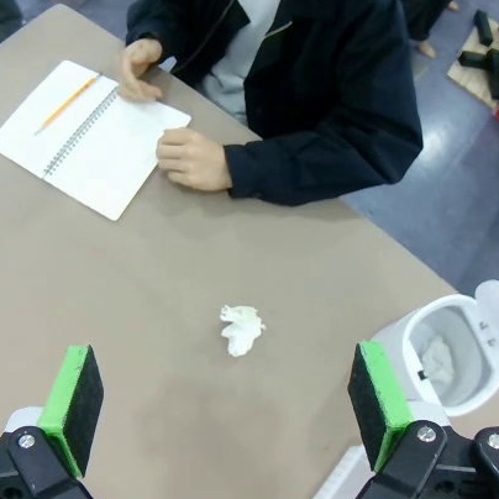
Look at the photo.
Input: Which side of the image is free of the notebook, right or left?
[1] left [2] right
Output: [2]
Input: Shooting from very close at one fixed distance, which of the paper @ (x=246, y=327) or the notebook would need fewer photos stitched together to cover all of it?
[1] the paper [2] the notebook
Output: [1]
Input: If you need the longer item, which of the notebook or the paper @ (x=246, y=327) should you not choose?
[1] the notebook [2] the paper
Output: [2]
